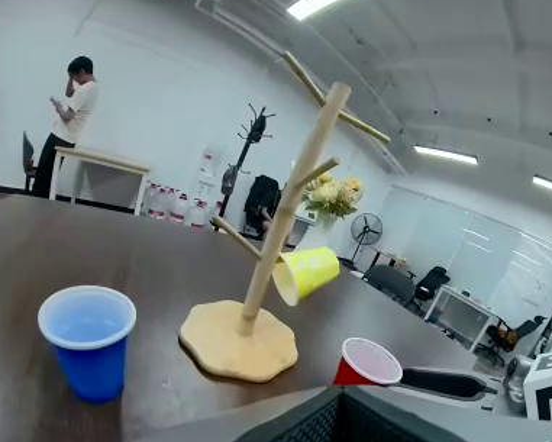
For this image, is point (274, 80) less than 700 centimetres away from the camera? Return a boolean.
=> true
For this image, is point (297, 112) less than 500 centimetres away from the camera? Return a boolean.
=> true
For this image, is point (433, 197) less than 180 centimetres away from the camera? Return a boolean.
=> false
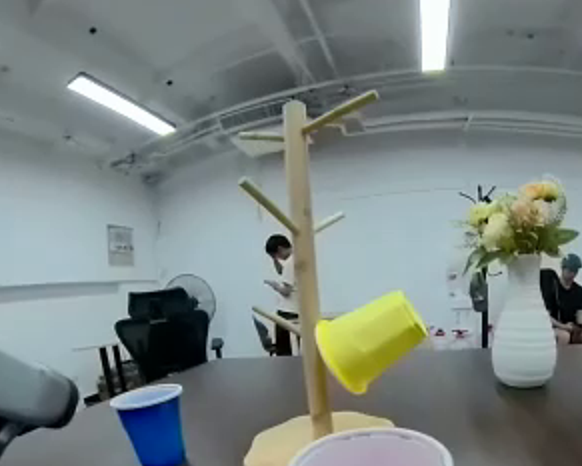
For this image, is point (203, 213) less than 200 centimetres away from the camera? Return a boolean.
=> false
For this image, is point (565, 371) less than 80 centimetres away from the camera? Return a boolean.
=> true
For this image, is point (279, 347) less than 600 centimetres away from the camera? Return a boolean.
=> true
